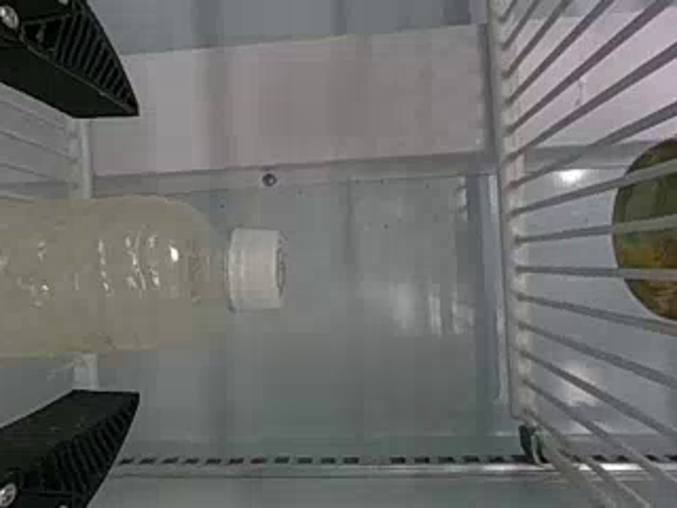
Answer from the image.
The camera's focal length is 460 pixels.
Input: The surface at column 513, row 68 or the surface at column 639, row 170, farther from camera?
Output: the surface at column 513, row 68
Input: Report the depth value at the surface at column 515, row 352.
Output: 11.2 inches
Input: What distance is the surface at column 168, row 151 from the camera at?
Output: 11.9 inches
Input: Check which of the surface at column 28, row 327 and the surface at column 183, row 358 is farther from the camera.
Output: the surface at column 183, row 358
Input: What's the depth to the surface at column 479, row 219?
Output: 12.7 inches
